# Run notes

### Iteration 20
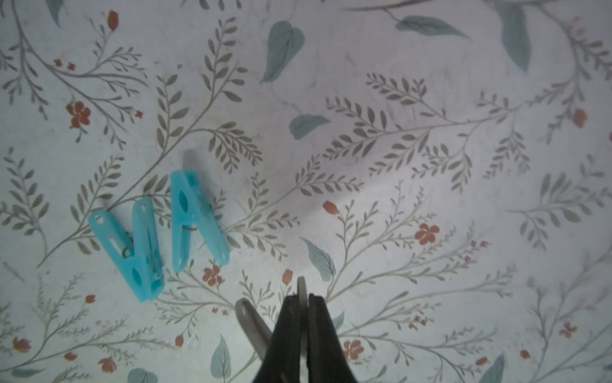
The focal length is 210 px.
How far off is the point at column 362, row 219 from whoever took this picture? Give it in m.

approximately 0.136 meters

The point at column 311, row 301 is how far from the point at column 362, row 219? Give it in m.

approximately 0.063 meters

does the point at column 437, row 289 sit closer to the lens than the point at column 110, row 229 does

no

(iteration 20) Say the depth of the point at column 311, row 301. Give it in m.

approximately 0.090 meters


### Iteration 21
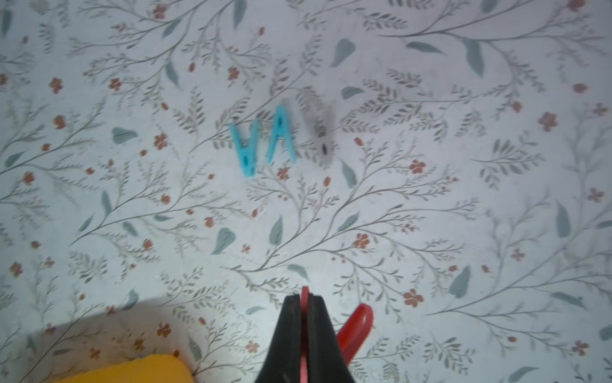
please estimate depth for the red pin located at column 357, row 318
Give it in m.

approximately 0.091 meters

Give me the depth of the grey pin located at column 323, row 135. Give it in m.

approximately 0.232 meters


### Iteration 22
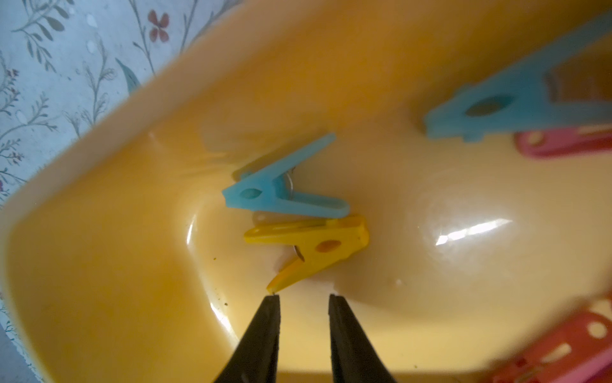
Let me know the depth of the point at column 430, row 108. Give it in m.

approximately 0.075 meters


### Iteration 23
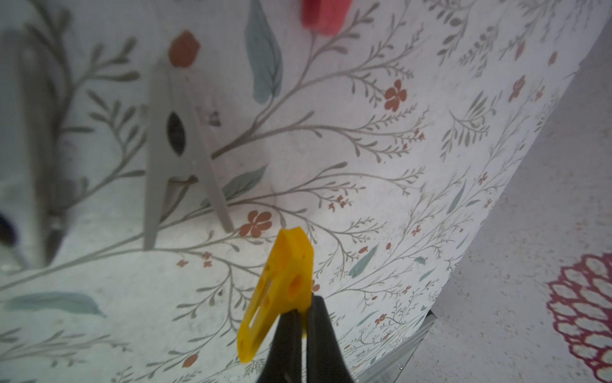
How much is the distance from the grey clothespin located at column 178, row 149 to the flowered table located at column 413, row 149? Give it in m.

approximately 0.129 meters


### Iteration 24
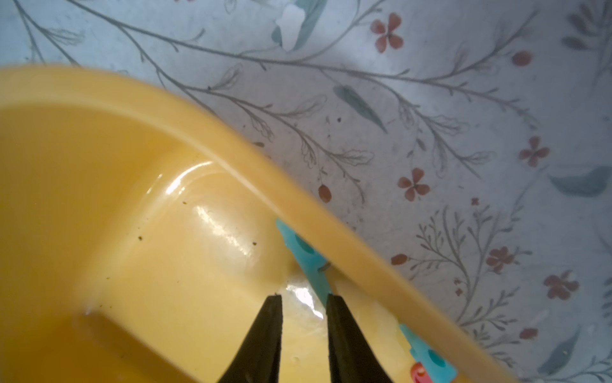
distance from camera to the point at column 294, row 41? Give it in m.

approximately 0.092 meters

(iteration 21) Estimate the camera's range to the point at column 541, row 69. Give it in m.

approximately 0.211 meters

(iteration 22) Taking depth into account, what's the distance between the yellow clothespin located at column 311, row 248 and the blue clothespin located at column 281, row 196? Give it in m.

approximately 0.027 meters

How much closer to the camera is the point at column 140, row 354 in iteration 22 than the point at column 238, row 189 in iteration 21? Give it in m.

0.139 meters

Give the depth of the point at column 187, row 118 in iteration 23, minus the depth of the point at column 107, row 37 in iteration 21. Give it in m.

-0.187 meters

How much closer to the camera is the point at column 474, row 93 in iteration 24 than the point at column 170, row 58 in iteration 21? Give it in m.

0.147 meters

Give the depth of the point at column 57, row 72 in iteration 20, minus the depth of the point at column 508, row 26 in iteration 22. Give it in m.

0.051 meters

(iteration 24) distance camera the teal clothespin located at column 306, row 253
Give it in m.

approximately 0.093 meters

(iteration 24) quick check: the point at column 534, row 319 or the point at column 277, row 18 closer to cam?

the point at column 277, row 18

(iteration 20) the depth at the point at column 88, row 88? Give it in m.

approximately 0.119 meters

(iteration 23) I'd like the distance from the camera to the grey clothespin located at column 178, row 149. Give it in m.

approximately 0.063 meters

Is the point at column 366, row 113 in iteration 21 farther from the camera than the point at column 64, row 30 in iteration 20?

yes

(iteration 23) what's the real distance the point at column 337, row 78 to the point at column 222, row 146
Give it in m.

approximately 0.052 meters

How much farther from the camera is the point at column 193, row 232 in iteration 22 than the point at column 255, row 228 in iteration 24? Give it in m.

0.021 meters

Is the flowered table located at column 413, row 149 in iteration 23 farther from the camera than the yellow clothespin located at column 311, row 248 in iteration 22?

yes

